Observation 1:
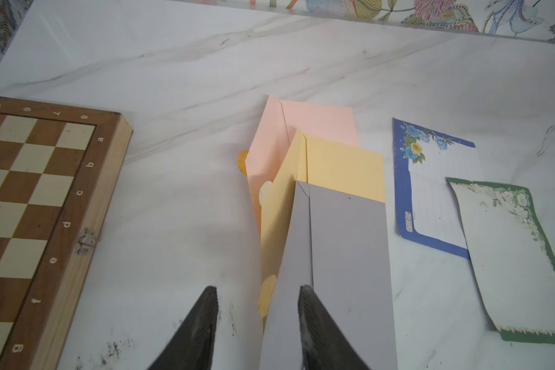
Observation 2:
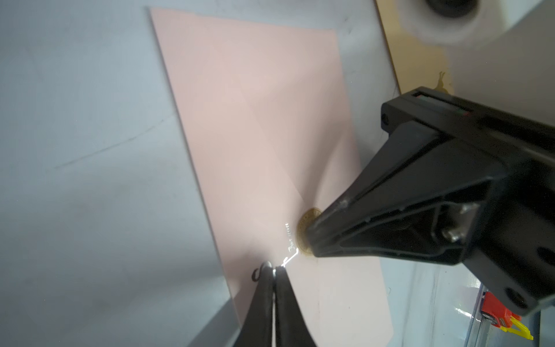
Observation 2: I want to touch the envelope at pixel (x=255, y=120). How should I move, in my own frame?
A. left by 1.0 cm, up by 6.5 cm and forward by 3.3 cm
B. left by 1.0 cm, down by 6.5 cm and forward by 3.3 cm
A. left by 1.0 cm, up by 6.5 cm and forward by 3.3 cm

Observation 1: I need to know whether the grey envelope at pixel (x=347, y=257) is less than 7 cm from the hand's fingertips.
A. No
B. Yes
A. No

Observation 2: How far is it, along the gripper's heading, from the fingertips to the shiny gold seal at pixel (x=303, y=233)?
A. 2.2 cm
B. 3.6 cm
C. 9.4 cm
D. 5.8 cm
A. 2.2 cm

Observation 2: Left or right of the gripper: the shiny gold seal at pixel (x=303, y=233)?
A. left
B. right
B. right

